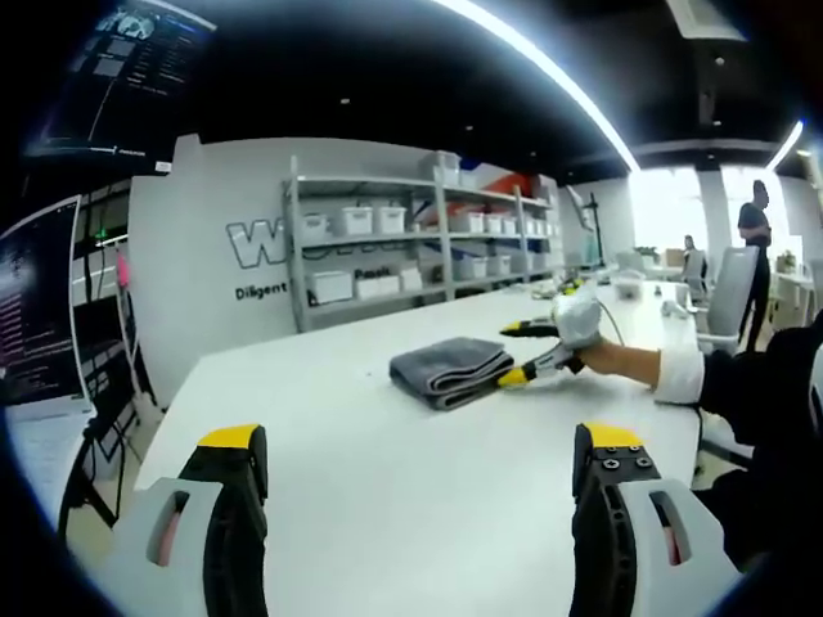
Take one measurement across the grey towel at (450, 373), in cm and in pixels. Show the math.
Real size ≈ 19.9 cm
Edges: (404, 389), (508, 355)
Size in the image = √((508 - 404)² + (389 - 355)²) = 109 px
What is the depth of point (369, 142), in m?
2.916
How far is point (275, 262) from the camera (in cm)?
246.1
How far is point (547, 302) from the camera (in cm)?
113.9
